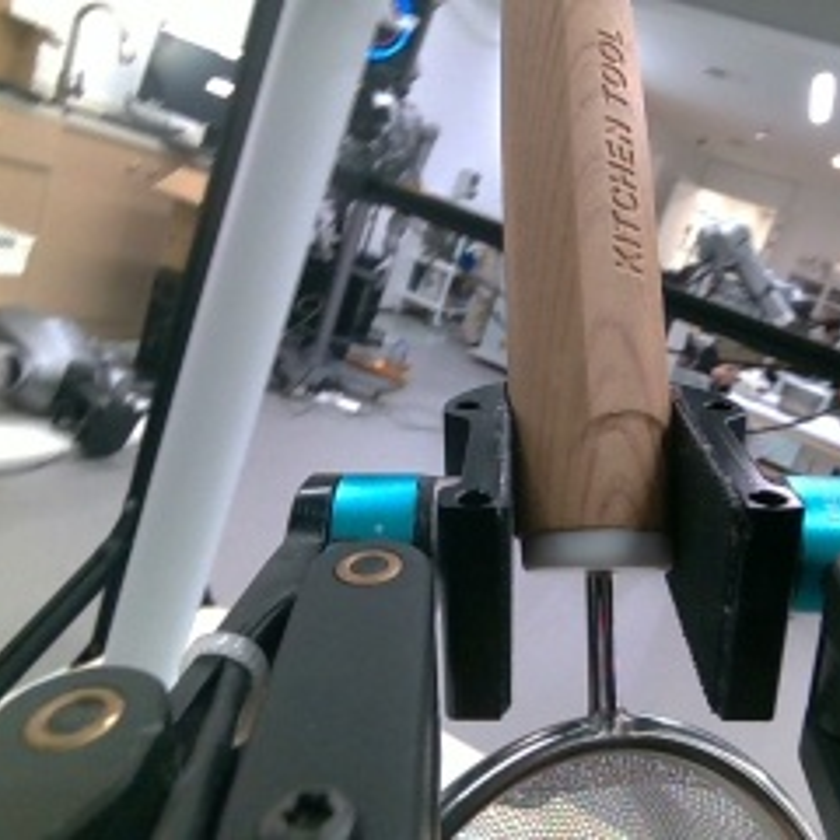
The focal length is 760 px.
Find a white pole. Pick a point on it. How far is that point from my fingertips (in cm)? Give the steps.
Where the fingertips would meet: pixel (579, 469), depth ≈ 11.4 cm
White pole: pixel (316, 64), depth ≈ 16.0 cm
Ahead = object depth − fingertip depth = 16.0 − 11.4 = 4.6 cm
Right of the fingertips ≈ -5.2 cm
Down from the fingertips ≈ -8.3 cm
Straight-line distance = √(ahead² + right² + down²) = √(4.6² + (-5.2)² + (-8.3)²) = 10.8 cm
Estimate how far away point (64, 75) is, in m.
2.776
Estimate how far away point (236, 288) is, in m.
0.166
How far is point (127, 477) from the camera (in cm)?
207.4
